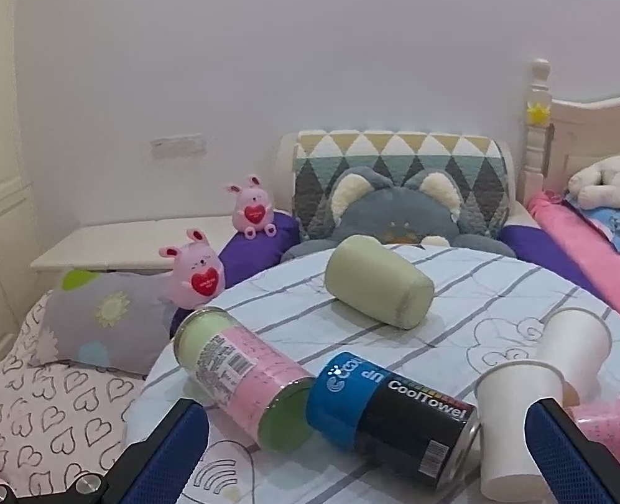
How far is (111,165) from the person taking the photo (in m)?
1.50

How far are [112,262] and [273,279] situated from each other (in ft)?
3.24

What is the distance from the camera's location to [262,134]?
1338 millimetres

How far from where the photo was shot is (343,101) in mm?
1238

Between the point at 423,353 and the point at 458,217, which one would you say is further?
the point at 458,217

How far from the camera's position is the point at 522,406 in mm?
209

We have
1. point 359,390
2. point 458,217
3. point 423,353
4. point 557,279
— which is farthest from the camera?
point 458,217

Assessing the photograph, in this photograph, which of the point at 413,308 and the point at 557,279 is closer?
the point at 413,308

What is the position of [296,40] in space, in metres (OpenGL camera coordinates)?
(-0.069, 0.723, -1.167)

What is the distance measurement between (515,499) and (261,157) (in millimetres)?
1331

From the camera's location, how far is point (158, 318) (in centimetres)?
97.4

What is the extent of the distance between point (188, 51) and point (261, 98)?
35.4 centimetres

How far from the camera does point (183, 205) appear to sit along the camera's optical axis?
1.52 meters

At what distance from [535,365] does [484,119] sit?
1.17 metres

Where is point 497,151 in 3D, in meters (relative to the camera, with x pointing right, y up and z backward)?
(0.588, 0.338, -1.099)

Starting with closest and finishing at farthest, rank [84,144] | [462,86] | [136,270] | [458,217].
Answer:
[458,217] → [462,86] → [136,270] → [84,144]

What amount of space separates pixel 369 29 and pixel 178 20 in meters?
0.70

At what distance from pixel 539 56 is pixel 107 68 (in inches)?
64.50

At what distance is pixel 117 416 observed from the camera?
2.694 feet

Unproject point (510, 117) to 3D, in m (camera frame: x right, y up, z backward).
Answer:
(0.672, 0.485, -1.141)

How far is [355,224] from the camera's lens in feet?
3.38

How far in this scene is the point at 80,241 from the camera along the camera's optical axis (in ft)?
4.85

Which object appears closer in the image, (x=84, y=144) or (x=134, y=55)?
(x=134, y=55)
